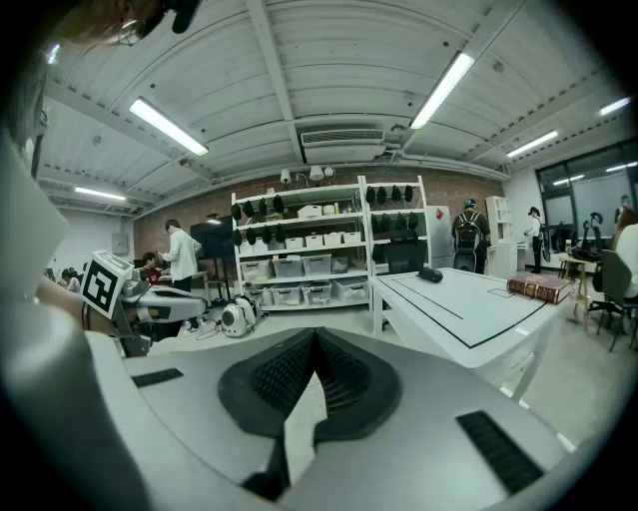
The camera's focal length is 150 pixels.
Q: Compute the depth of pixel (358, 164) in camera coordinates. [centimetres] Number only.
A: 257.1
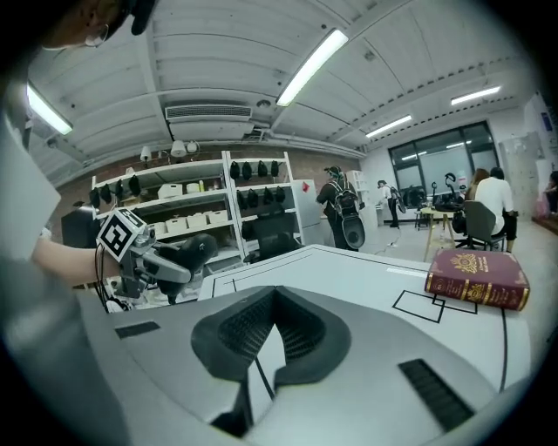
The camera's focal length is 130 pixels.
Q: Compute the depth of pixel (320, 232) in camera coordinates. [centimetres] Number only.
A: 238.1
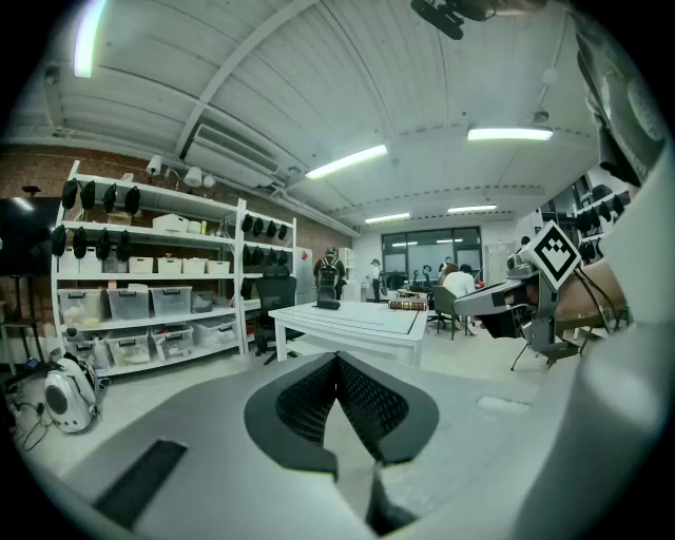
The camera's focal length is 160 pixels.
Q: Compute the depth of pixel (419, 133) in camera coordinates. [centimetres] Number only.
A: 158.7
